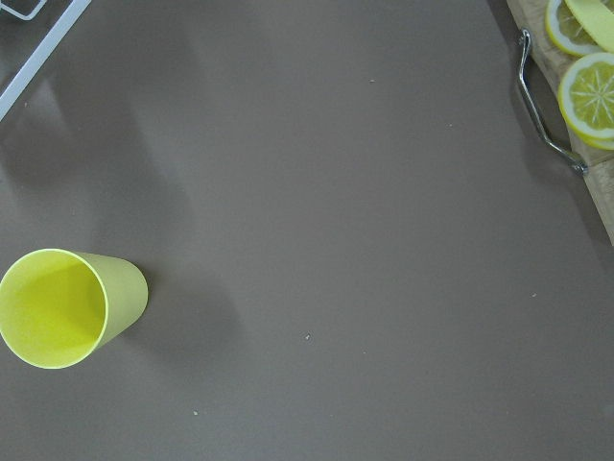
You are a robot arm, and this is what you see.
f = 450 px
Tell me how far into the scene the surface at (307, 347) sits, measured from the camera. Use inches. Approx. 13.8 in.
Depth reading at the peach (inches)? Not visible.
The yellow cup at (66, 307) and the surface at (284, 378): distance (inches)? Approx. 7.0 in.
